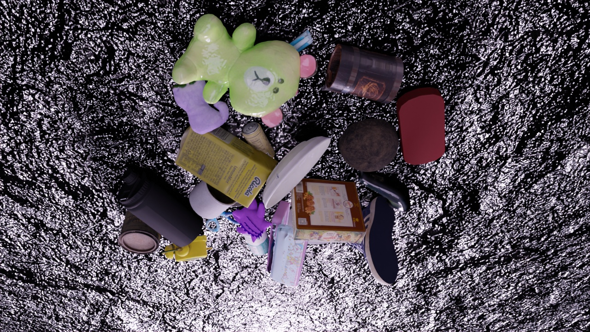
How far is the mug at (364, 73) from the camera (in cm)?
72.8
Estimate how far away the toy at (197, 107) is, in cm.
75.4
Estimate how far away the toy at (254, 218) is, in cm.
94.7
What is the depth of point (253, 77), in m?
0.628
